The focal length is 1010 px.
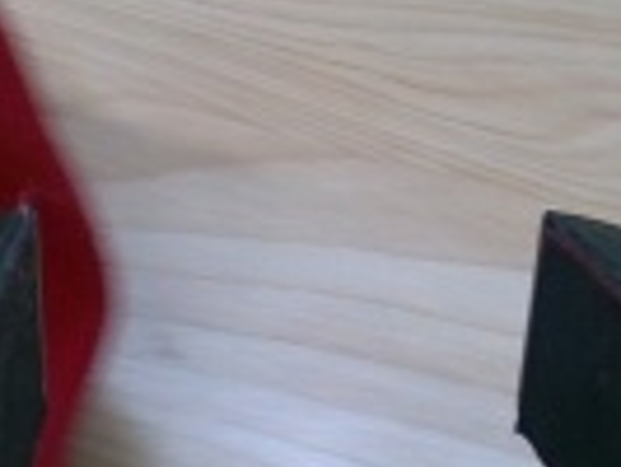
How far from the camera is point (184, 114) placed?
0.211 m

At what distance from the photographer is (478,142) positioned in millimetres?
201

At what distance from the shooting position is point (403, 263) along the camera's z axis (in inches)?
7.23

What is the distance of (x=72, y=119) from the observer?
0.698ft

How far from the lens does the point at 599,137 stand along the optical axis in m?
0.200

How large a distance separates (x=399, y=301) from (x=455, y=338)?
12 mm

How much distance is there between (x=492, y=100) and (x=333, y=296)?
0.057m

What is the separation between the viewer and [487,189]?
0.194 metres

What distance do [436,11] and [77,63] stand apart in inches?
3.17

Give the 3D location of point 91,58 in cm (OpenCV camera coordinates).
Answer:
(-5.0, -4.0, 22.5)

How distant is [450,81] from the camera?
21.2cm

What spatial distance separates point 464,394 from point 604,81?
78 millimetres

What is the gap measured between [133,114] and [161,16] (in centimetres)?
3.2

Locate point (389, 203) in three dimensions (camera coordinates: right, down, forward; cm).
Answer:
(1.4, -0.6, 19.3)

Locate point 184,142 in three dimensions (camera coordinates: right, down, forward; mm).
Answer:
(-26, -19, 206)

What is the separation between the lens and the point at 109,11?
0.235 m

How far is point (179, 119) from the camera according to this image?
21.1 centimetres
